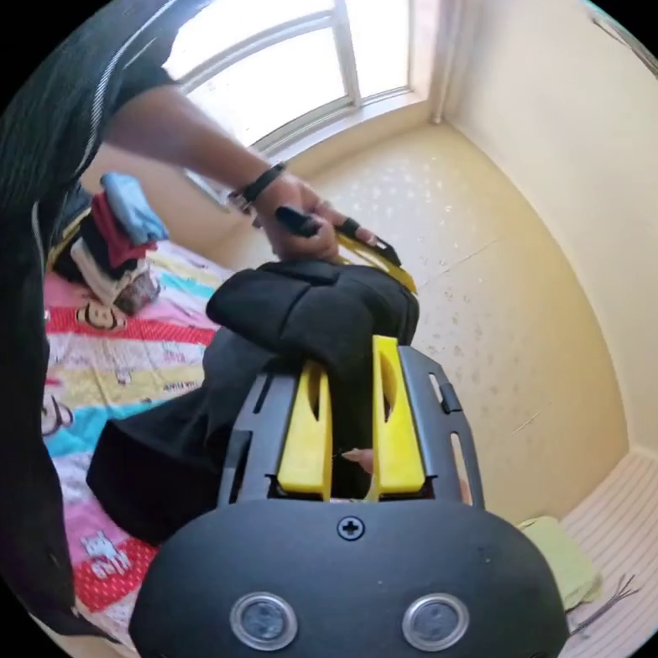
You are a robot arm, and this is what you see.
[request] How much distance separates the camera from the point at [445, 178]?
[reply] 1.271m
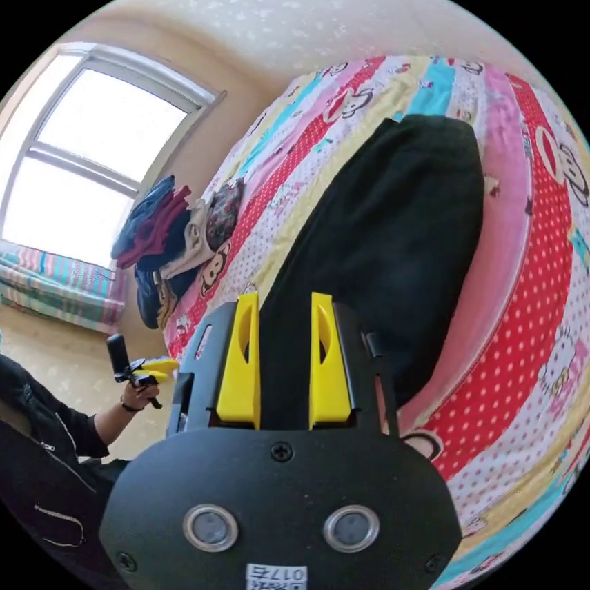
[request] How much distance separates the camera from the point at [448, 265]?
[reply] 0.170m
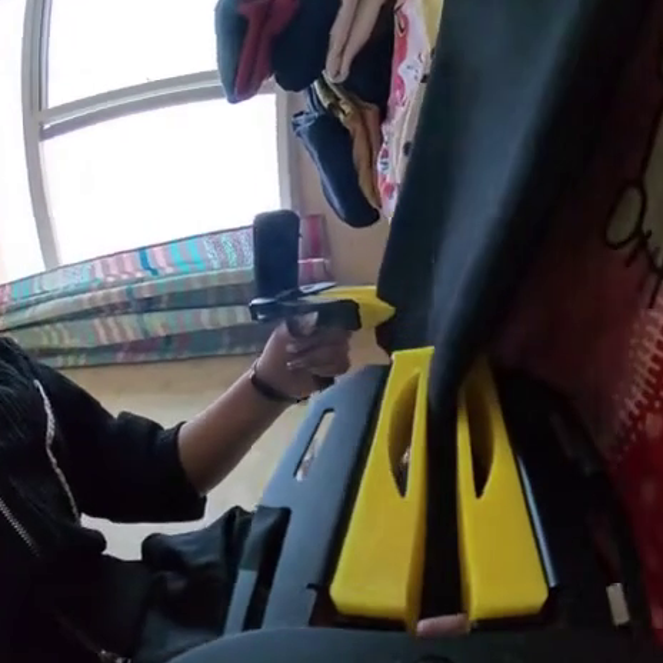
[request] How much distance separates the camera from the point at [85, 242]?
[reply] 1.637m
